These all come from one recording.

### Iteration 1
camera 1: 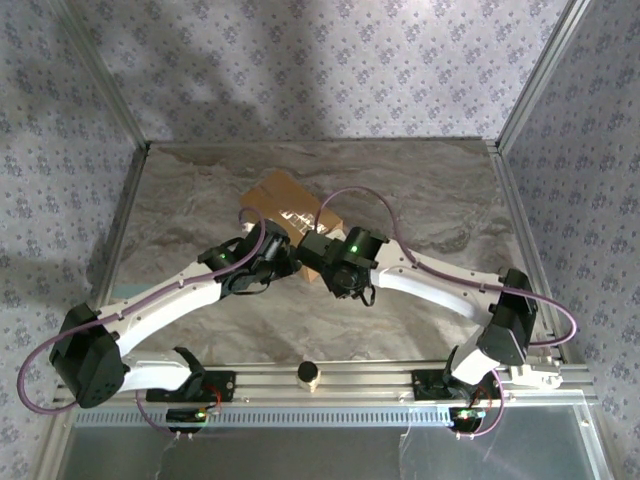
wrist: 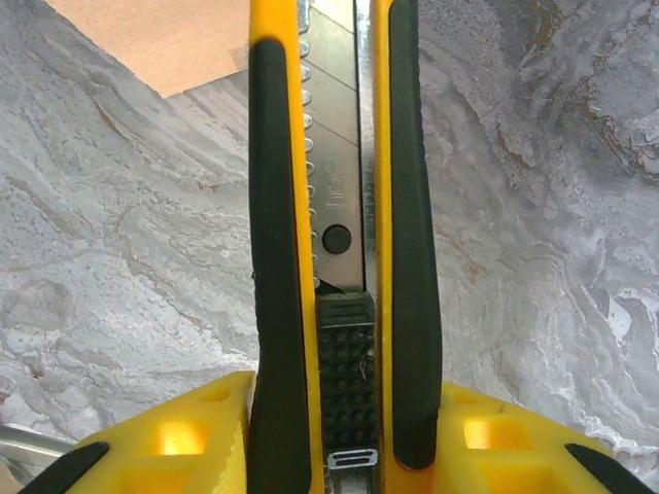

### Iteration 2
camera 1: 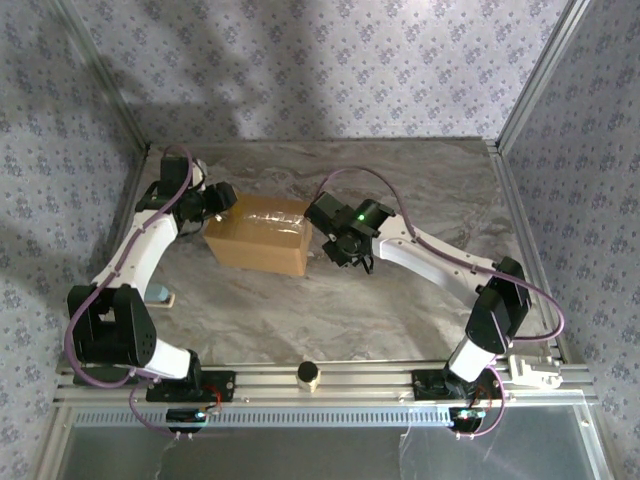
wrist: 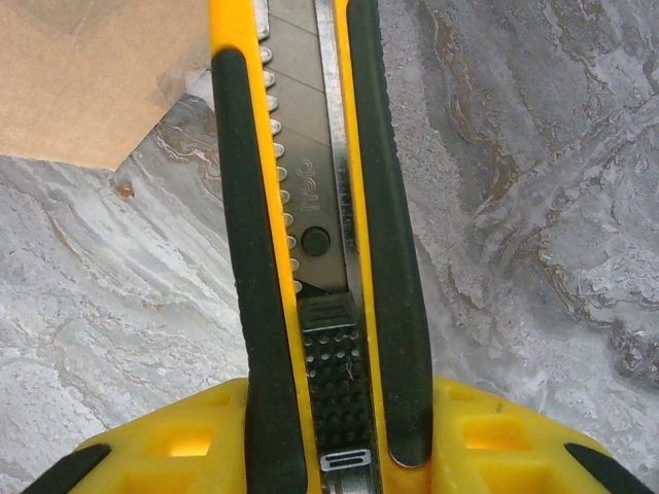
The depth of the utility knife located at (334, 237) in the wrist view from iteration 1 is eight centimetres.
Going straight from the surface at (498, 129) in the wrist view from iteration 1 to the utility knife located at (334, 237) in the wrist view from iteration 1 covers twenty-three centimetres.
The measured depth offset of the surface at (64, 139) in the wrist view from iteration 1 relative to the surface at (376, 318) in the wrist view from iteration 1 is thirteen centimetres.
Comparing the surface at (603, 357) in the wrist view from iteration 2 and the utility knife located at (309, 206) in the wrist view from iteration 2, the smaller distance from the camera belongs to the utility knife located at (309, 206) in the wrist view from iteration 2.
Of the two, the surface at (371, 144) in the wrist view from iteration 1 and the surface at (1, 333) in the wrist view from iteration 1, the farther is the surface at (1, 333) in the wrist view from iteration 1.
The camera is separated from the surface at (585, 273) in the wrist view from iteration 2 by thirty centimetres.
